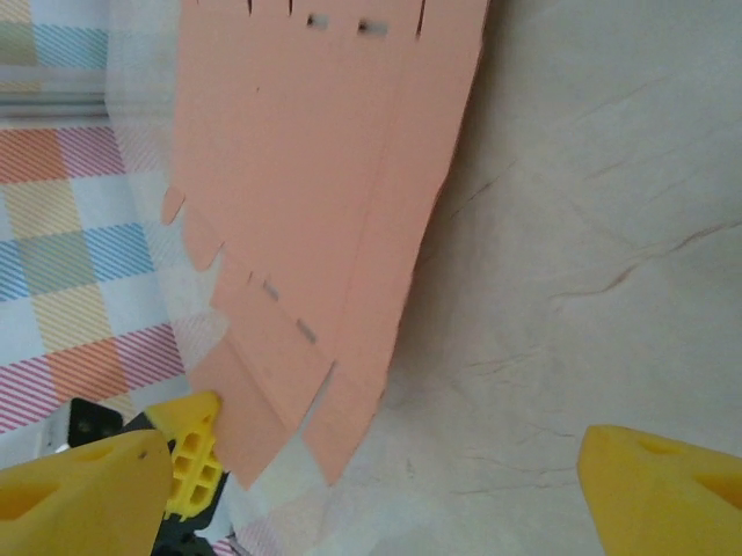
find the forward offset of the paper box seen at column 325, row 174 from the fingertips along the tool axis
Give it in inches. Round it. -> 6 inches along the approach axis.
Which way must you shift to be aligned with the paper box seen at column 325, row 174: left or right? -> Left, judging by the image.
